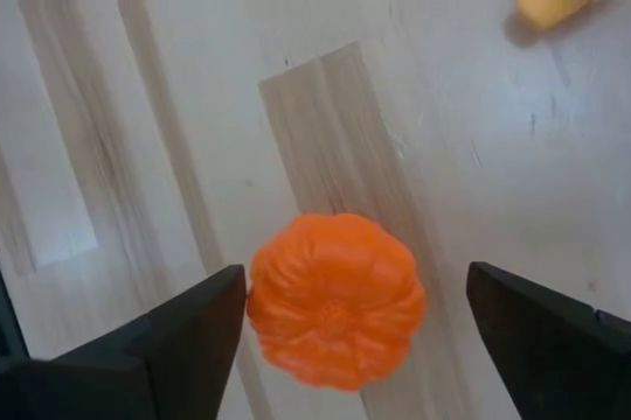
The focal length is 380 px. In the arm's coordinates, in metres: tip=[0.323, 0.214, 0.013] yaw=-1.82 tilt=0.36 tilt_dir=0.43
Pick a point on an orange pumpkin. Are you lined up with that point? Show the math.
Orange pumpkin: at (338, 300)
Going straight down, the gripper lands at: (358, 277)
Error right in the image ≈ -0.004 m
Error up in the image ≈ -0.004 m
Image right, in the arm's axes = (cos(yaw), sin(yaw)) = (cos(-1.82), sin(-1.82)) = (-0.247, -0.969)
Image up, in the arm's axes = (-sin(yaw), cos(yaw)) = (0.969, -0.247)
Move = error right × image right + error up × image up = -0.004 × (-0.247, -0.969) + (-0.004) × (0.969, -0.247) = (-0.003, 0.005) m
New position = tip + move = (0.323, 0.214) + (-0.003, 0.005) = (0.320, 0.219) m
Length of the move = √((-0.003)² + 0.005²) = 0.006 m
Lined up (within 0.02 m)? 0.006 < 0.02, so yes
